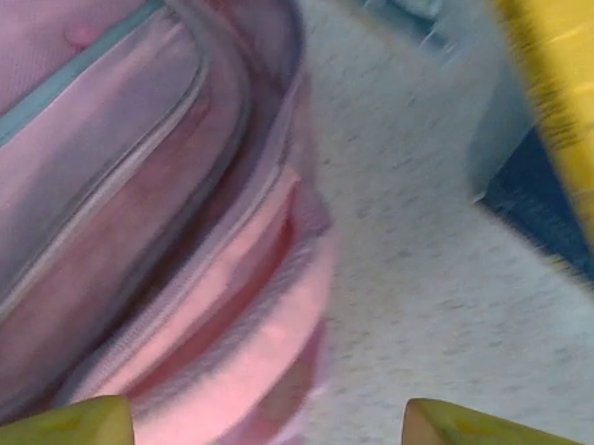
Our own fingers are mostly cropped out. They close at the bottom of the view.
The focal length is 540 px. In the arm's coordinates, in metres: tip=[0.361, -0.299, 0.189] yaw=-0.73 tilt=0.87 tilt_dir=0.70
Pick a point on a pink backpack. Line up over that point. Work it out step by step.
Pink backpack: at (24, 147)
Spot straight below the gripper: (214, 439)
Offset right in the picture ≈ -0.086 m
Offset up in the picture ≈ 0.115 m
Picture right, in the arm's axes = (cos(yaw), sin(yaw)) = (cos(-0.73), sin(-0.73)) = (0.745, -0.667)
Picture up, in the arm's axes = (-sin(yaw), cos(yaw)) = (0.667, 0.745)
Move = offset right × picture right + offset up × picture up = -0.086 × (0.745, -0.667) + 0.115 × (0.667, 0.745) = (0.013, 0.143) m
Goal = tip + move = (0.361, -0.299) + (0.013, 0.143) = (0.374, -0.156) m
Distance to move = √(0.013² + 0.143²) = 0.144 m
Lined up to begin with (within 0.02 m)? 0.144 ≥ 0.02, so no
